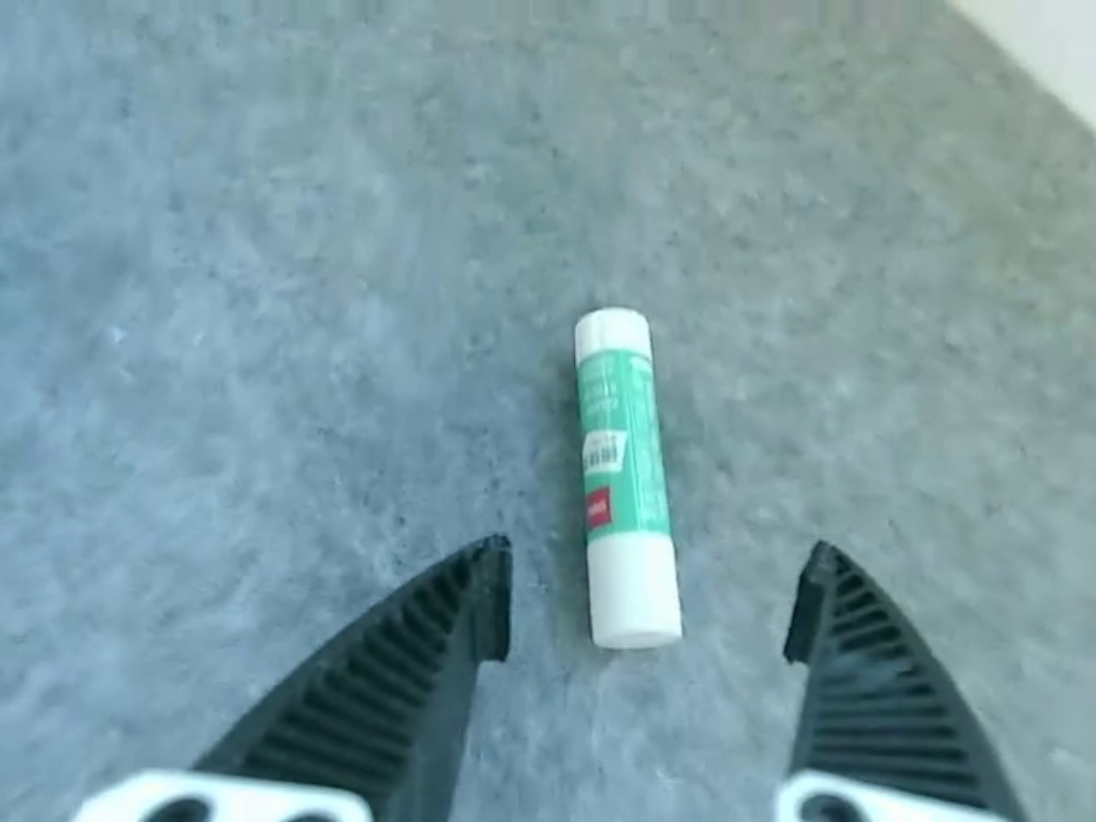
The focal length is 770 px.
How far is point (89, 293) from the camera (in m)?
0.20
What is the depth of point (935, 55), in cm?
30.4
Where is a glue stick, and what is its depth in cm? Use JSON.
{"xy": [629, 547], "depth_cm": 17.2}
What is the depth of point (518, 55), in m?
0.27
